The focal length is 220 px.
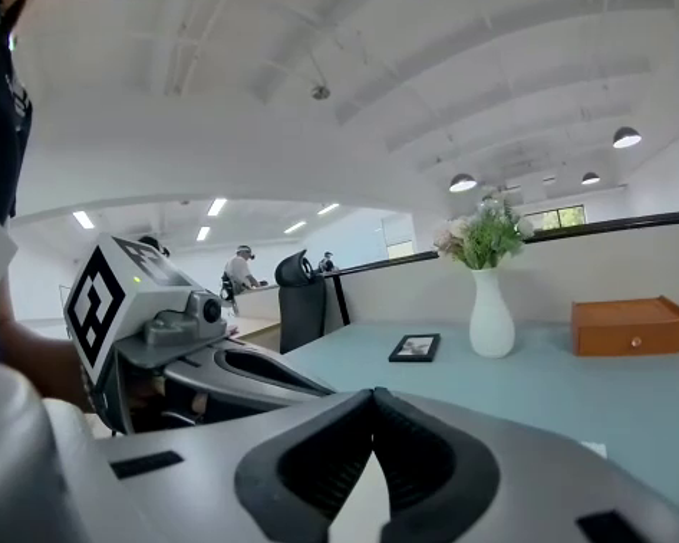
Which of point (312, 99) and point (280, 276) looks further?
point (312, 99)

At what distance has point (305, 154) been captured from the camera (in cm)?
303.9

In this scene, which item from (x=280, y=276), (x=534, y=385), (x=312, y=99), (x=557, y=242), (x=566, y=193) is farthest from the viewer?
(x=566, y=193)

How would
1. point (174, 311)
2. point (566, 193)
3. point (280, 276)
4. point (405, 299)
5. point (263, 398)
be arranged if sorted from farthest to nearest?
point (566, 193)
point (280, 276)
point (405, 299)
point (174, 311)
point (263, 398)

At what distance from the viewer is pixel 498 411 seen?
0.23 metres

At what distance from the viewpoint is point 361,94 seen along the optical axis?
2.83 metres

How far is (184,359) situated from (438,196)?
6.02 m

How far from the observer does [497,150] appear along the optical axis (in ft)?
12.06

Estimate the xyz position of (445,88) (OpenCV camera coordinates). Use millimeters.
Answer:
(1533, -2925, 2588)

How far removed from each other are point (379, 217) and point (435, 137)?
8.725 ft

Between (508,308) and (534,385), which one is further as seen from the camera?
(508,308)

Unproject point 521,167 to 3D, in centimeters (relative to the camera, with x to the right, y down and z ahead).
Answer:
(441.5, -271.8, 399.2)

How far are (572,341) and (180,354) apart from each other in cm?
65.4

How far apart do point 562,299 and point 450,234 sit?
0.40 m

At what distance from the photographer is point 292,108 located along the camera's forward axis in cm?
282.3

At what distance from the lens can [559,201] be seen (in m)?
3.57

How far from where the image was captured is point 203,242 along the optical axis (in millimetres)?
5178

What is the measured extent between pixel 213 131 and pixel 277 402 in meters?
3.08

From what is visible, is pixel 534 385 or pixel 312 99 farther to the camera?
pixel 312 99

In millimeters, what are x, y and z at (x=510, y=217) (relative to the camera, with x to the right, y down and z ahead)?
(308, -105, 319)

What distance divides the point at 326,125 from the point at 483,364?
12.853 ft

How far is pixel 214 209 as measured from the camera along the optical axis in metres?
4.25

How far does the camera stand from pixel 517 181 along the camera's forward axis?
13.910 ft
